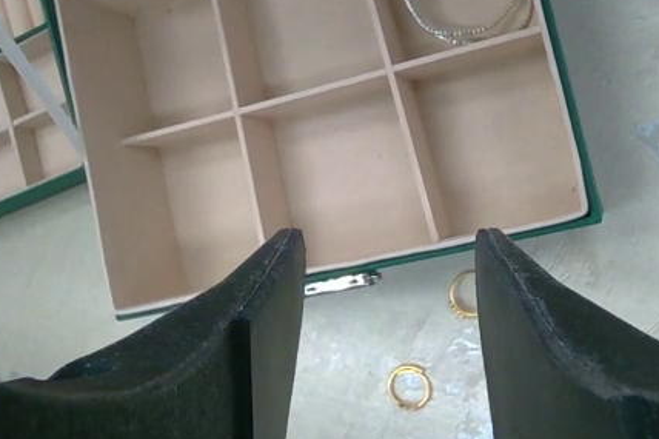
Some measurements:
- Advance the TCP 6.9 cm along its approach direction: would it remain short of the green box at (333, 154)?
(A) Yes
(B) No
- A
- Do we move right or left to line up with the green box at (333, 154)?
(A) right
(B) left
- B
